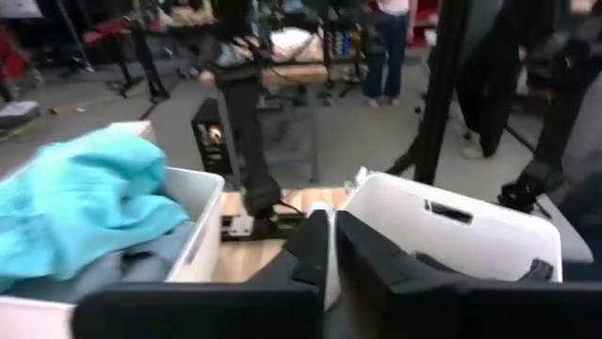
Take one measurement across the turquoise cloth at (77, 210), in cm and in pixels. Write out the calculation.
Real size ≈ 16.7 cm
Opposite edges: (52, 144), (95, 258)
Size in the image = √((95 - 52)² + (258 - 144)²) = 122 px
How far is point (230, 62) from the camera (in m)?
0.52
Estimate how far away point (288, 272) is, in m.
0.06
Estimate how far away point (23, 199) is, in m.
0.36
